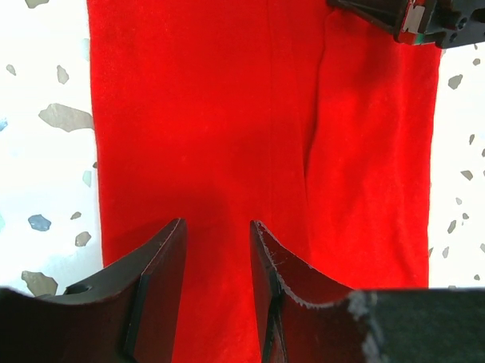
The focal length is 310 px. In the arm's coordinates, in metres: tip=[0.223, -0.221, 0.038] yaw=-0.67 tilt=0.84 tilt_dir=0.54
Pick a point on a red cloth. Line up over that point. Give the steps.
Red cloth: at (249, 100)
Going straight down, the gripper lands at: (200, 214)
Error right in the picture ≈ 0.028 m
Error up in the picture ≈ 0.064 m
Picture right, in the arm's axes = (cos(yaw), sin(yaw)) = (cos(-0.67), sin(-0.67)) = (0.784, -0.621)
Picture up, in the arm's axes = (-sin(yaw), cos(yaw)) = (0.621, 0.784)
Move = error right × picture right + error up × picture up = 0.028 × (0.784, -0.621) + 0.064 × (0.621, 0.784) = (0.062, 0.033) m
Target = tip + move = (0.223, -0.221) + (0.062, 0.033) = (0.285, -0.188) m
Length of the move = √(0.062² + 0.033²) = 0.070 m
Lined up before the move (within 0.02 m)? 0.070 ≥ 0.02, so no
